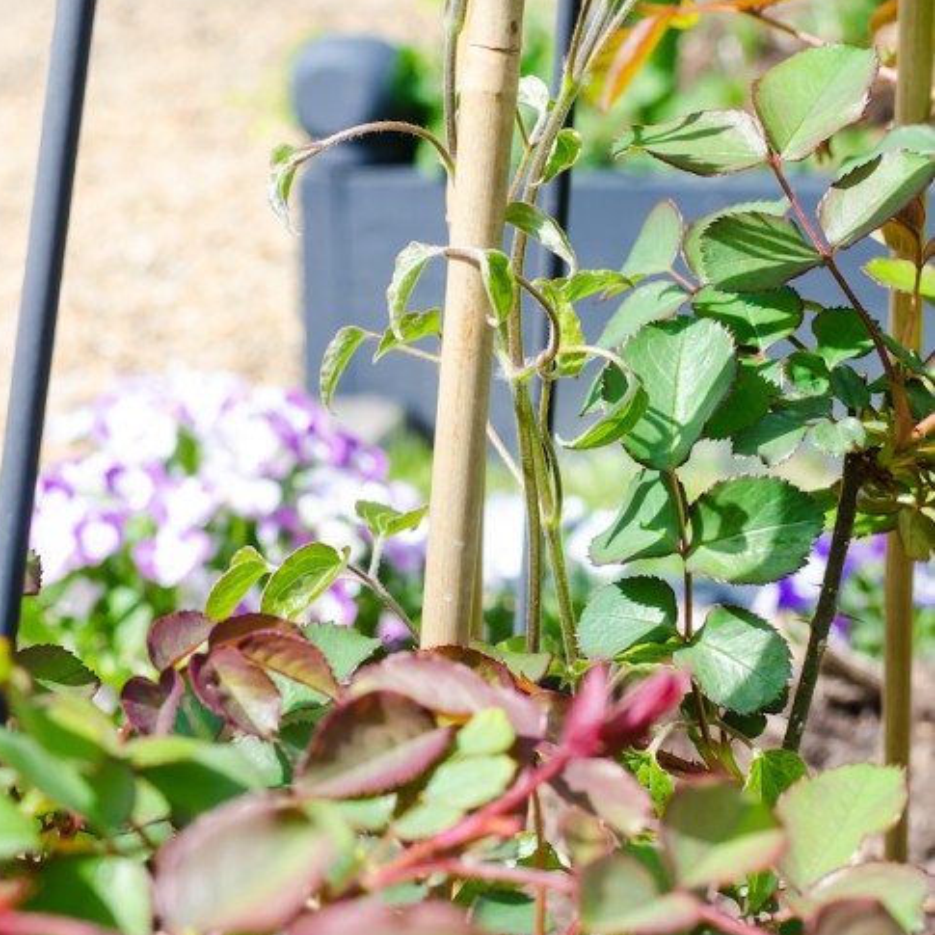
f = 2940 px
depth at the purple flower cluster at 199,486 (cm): 154.4
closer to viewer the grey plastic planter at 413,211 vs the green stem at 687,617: green stem
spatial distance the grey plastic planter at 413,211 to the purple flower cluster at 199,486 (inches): 28.4
